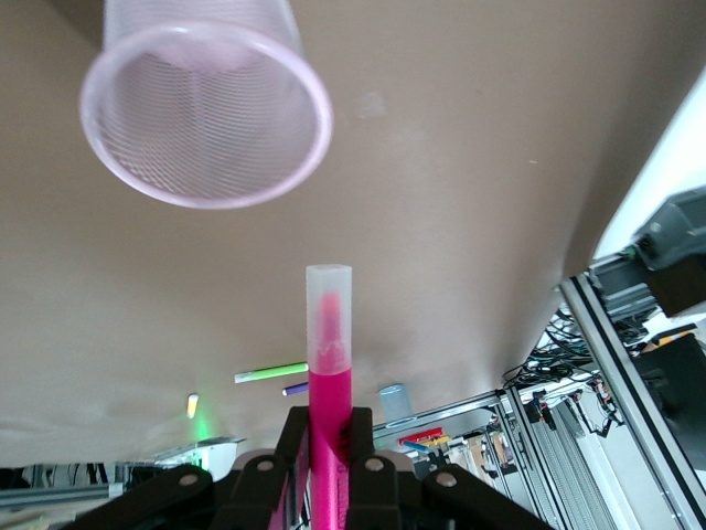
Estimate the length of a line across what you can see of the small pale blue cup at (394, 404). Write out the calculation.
Physical size ~ 9.2 cm
Endpoints: (382, 408), (409, 400)
Size in the image = sqrt((409 - 382)**2 + (408 - 400)**2) = 28 px
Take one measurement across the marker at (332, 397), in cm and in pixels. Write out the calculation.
Physical size ~ 1.4 cm
Endpoints: (309, 397), (351, 397)
Size in the image = 351 - 309 = 42 px
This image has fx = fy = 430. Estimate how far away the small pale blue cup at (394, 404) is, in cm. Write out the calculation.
Distance = focal length * physical size / size in the image = 430 * 9.2 / 28 = 141.3 cm
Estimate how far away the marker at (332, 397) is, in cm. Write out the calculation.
Distance = focal length * physical size / size in the image = 430 * 1.4 / 42 = 14.3 cm
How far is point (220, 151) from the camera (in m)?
0.21
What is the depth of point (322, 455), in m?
0.15
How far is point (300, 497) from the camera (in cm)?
13.6
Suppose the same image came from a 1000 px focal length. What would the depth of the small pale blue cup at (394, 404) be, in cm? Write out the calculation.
Distance = focal length * physical size / size in the image = 1000 * 9.2 / 28 = 328.6 cm
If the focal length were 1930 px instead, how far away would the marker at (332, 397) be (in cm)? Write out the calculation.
Distance = focal length * physical size / size in the image = 1930 * 1.4 / 42 = 64.3 cm
